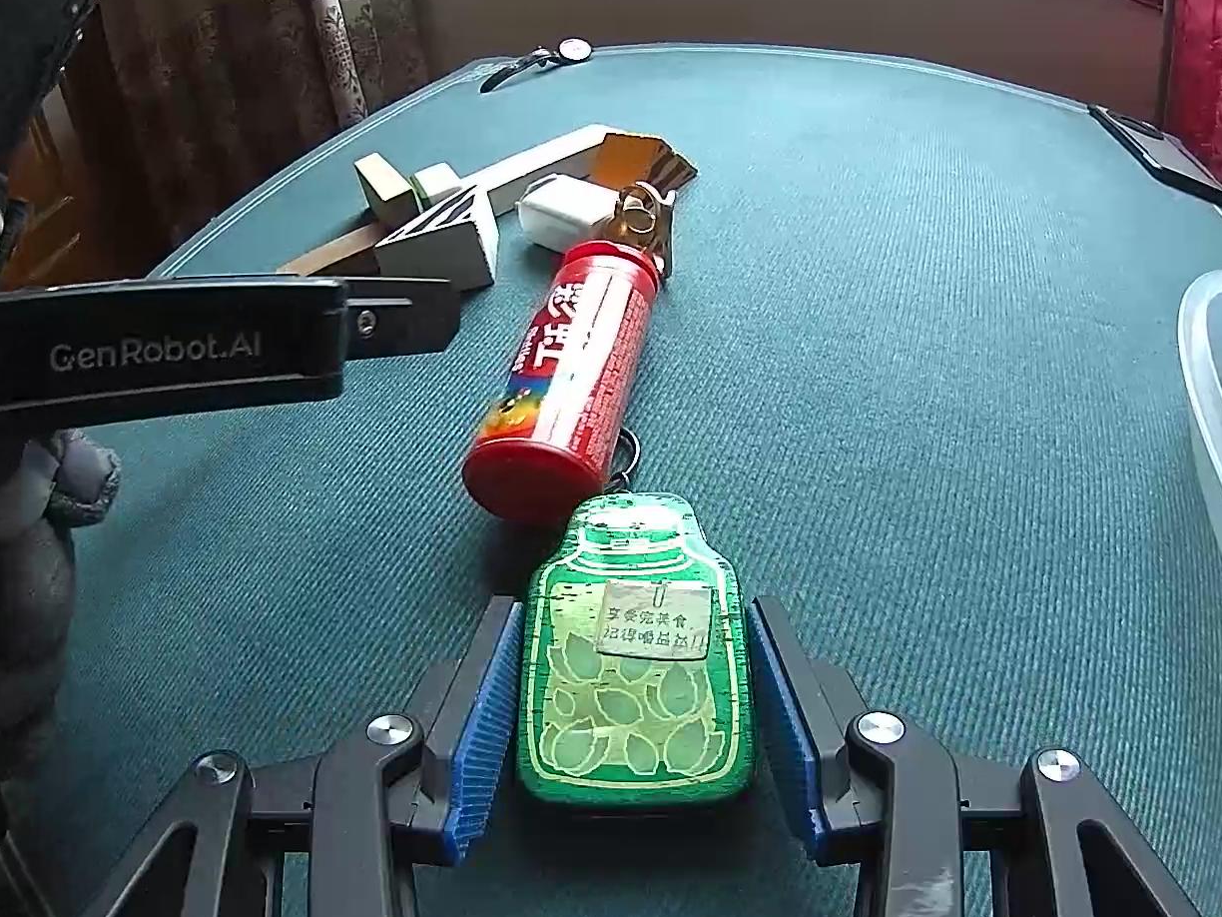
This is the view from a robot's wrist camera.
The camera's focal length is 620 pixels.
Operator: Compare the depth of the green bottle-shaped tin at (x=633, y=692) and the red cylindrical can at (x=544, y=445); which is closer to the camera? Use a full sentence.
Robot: When the green bottle-shaped tin at (x=633, y=692) and the red cylindrical can at (x=544, y=445) are compared by distance to the camera, the closer is the green bottle-shaped tin.
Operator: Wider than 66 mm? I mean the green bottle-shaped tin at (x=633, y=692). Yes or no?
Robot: no
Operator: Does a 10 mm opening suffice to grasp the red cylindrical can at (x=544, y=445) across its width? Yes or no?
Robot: no
